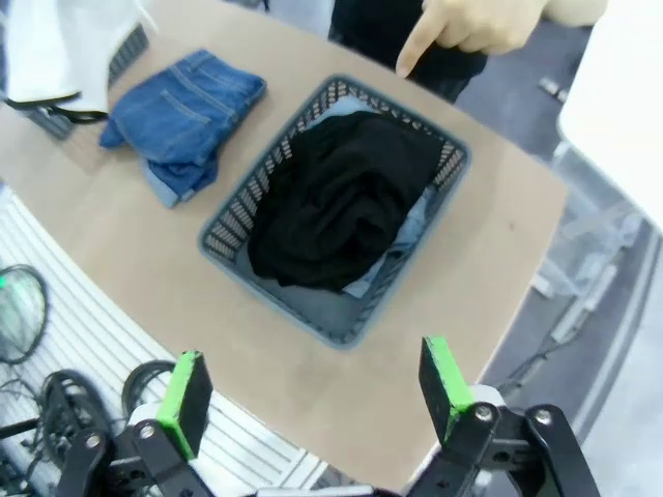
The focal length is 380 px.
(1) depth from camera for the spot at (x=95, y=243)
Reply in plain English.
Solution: The z-distance from the camera to the spot at (x=95, y=243) is 21.7 in.
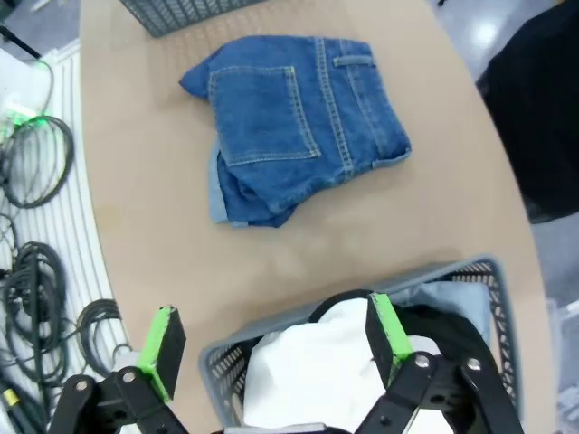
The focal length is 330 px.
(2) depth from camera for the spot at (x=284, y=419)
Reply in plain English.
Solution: The z-distance from the camera to the spot at (x=284, y=419) is 9.7 in.
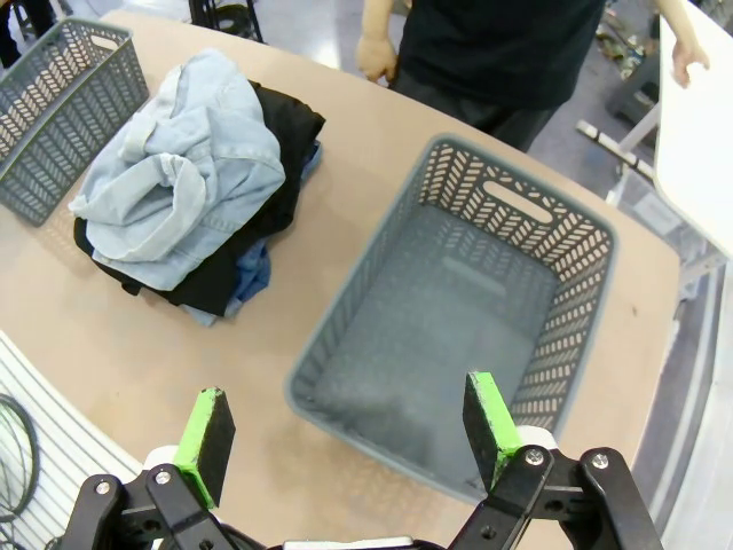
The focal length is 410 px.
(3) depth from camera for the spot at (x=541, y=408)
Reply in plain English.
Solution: The z-distance from the camera to the spot at (x=541, y=408) is 14.1 in.
